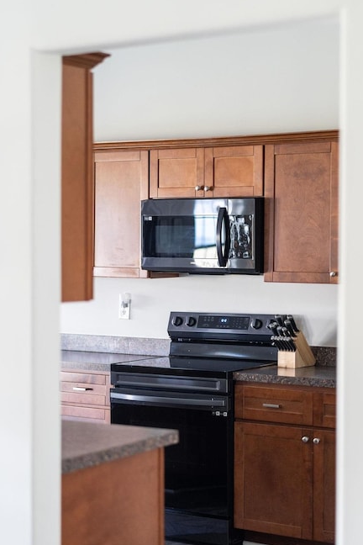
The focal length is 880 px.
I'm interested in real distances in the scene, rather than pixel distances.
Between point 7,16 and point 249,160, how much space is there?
2432 mm

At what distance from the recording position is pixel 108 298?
5.52 m

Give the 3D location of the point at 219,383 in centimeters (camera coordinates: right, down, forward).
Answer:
(19, 56, 449)

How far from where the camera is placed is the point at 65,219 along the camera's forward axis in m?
2.50

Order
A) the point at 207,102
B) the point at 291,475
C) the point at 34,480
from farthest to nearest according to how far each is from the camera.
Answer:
the point at 207,102 → the point at 291,475 → the point at 34,480

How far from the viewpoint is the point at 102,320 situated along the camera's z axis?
18.2ft

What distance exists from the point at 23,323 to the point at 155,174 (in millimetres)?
2704

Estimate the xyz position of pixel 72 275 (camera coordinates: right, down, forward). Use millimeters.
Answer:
(-311, 8, 2533)

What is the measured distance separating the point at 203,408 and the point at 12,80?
255 centimetres

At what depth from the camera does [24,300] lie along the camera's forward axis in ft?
7.75

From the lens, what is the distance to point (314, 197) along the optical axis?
451 cm

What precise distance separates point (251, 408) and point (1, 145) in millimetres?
2466

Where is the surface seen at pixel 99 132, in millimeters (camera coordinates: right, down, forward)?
(-512, -874, 5538)

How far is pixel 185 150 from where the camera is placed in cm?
487

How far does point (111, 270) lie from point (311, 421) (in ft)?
4.97

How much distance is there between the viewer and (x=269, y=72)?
4.98 meters

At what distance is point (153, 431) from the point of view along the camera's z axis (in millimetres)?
2731

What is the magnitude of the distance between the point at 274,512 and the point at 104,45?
9.38 feet

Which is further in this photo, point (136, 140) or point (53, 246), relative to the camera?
point (136, 140)

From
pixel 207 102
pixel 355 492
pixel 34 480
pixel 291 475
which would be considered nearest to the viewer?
pixel 355 492

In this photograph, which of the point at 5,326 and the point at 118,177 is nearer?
the point at 5,326

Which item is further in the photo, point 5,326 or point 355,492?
point 5,326

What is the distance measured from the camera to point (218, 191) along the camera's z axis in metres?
4.78
